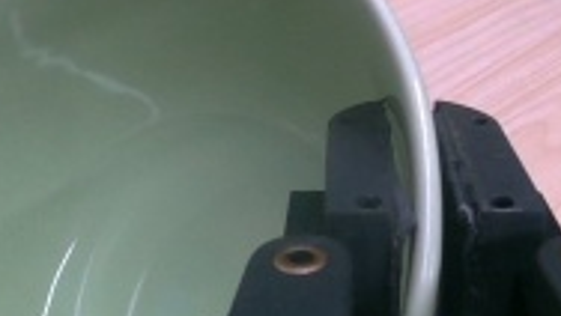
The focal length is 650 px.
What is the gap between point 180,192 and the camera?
0.173 m

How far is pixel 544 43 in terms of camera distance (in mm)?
306

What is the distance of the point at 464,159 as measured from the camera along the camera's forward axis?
0.086 metres

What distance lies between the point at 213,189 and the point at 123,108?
0.031m

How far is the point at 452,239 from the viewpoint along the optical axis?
0.080 metres

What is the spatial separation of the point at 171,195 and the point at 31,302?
0.041 m

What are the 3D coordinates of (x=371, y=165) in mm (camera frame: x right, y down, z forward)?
(12, 1, 87)

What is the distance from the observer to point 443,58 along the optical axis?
28.5cm

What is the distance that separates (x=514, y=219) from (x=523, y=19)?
0.880ft

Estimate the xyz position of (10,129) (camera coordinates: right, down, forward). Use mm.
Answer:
(-64, -7, 161)

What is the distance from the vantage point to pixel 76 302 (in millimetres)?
171

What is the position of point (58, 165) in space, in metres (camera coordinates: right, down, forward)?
(-0.055, 0.002, 0.169)

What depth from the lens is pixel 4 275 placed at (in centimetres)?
16.0

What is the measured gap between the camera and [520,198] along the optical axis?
0.251 feet

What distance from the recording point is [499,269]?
7.4 centimetres
